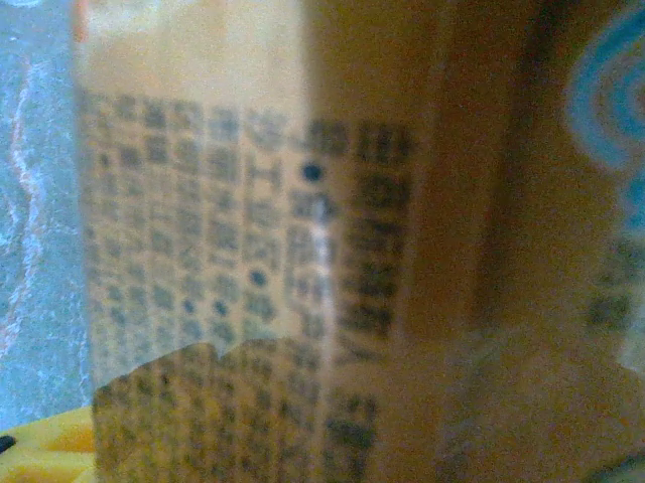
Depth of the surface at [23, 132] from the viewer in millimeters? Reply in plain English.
I'd say 160 mm.

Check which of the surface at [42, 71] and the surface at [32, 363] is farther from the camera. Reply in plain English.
That's the surface at [32, 363].

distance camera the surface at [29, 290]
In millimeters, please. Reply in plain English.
It's roughly 174 mm from the lens.

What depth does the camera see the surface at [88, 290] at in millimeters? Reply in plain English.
Somewhere near 168 mm.

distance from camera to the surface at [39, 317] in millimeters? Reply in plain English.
Estimated at 176 mm.

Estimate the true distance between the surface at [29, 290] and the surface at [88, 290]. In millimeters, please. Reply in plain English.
Close to 31 mm.

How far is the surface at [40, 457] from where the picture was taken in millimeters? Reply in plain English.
Depth: 60 mm.

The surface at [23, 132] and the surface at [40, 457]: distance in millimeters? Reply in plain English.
Roughly 148 mm.

